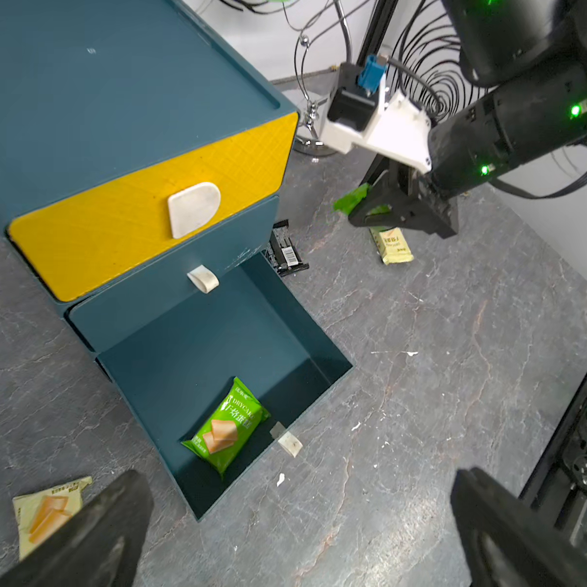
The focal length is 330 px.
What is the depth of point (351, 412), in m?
0.375
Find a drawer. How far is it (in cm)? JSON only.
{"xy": [109, 314], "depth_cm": 23.3}
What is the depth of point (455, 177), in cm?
26.1
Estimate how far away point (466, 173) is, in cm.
25.5
